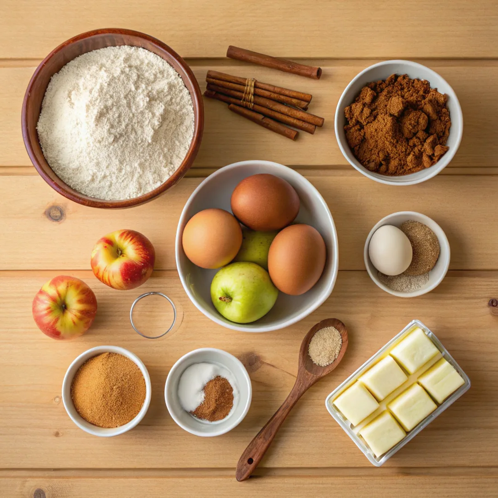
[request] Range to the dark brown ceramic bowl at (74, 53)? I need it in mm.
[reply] About 665 mm
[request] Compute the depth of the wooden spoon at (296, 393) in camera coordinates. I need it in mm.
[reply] About 698 mm
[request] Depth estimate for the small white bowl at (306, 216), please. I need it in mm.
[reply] About 711 mm
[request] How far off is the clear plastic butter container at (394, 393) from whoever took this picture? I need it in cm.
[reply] About 69.3 cm
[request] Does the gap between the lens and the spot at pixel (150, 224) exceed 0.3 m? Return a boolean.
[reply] True
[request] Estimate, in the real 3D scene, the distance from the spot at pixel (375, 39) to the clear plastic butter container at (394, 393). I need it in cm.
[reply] About 39.1 cm
